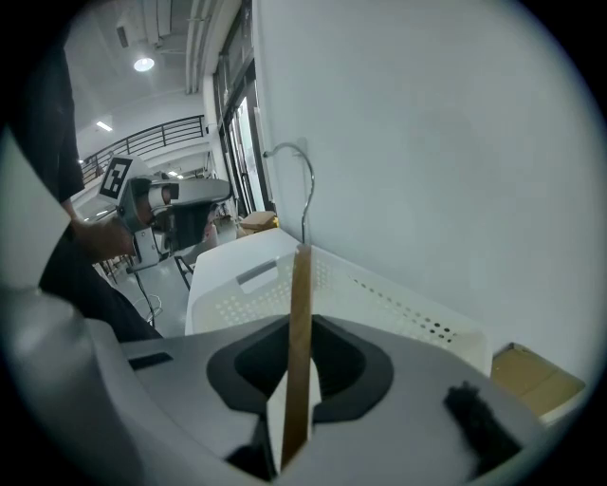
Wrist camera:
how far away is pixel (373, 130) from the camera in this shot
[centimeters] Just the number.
35.8
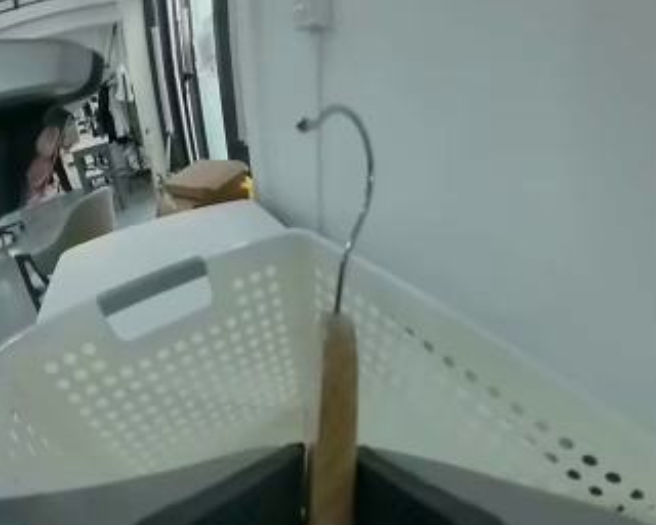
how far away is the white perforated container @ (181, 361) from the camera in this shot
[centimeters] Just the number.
23.9
